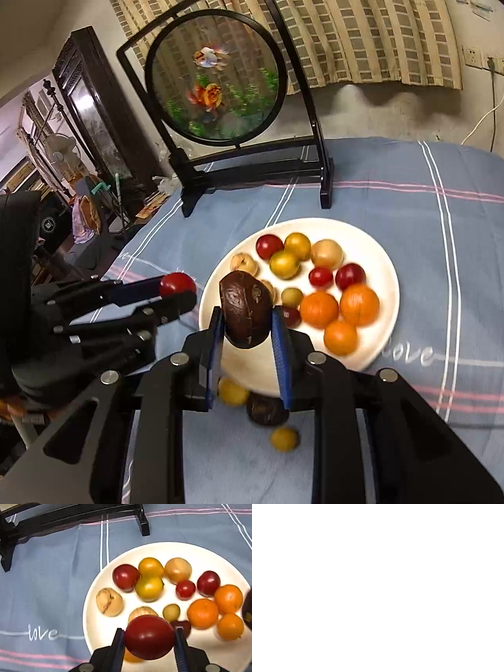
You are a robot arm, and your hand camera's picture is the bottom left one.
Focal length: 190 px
**Question:** How wide is the red plum at (149, 636), for grasping purposes?
1. 0.8 inches
2. 1.2 inches
**Answer:** 2.

**Question:** What's the camera depth reading for the red plum at (149, 636)?
1. 8.8 inches
2. 4.3 inches
**Answer:** 2.

**Question:** Give the 3D distance separating the red plum at (149, 636) and the white plate at (213, 560).
1. 17.3 inches
2. 9.6 inches
**Answer:** 2.

**Question:** what is distance of the white plate at (213, 560) to the camera
1. 3.7 inches
2. 12.3 inches
3. 6.7 inches
4. 2.0 inches
**Answer:** 2.

